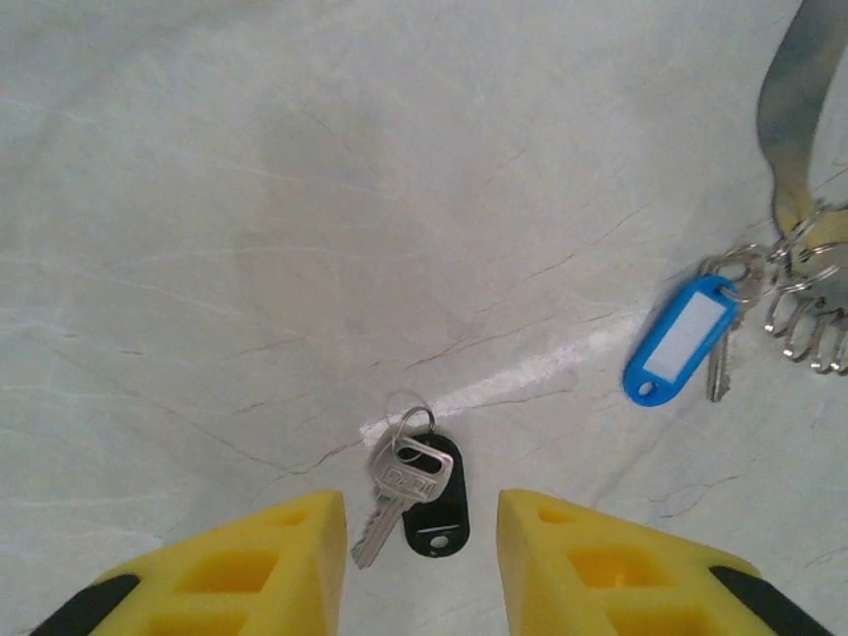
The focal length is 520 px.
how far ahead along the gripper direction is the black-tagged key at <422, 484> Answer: approx. 0.059 m
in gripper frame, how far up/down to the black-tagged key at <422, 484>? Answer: 0.049 m down
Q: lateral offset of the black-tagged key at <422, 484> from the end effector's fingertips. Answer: 0.001 m right
